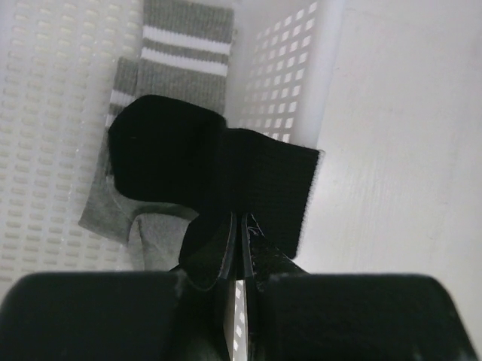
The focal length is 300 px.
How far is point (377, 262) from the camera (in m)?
0.329
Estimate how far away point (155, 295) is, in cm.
3.2
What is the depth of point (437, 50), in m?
0.312
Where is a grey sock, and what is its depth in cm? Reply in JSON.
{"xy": [184, 45], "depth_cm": 24.8}
